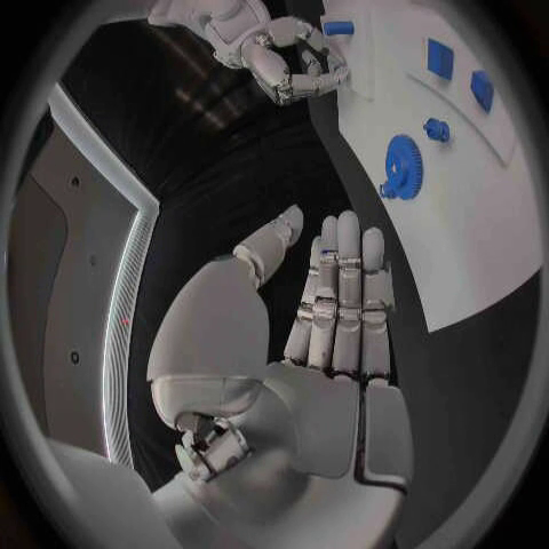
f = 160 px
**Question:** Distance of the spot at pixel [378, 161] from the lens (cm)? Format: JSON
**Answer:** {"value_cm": 18.2}

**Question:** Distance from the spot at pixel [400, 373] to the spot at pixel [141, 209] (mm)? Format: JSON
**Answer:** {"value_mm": 1965}

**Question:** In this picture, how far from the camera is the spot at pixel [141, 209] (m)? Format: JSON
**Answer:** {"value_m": 1.136}

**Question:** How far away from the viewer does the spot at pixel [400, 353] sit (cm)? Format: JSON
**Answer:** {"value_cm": 22.6}

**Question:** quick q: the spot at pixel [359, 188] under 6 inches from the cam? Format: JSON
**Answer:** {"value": false}

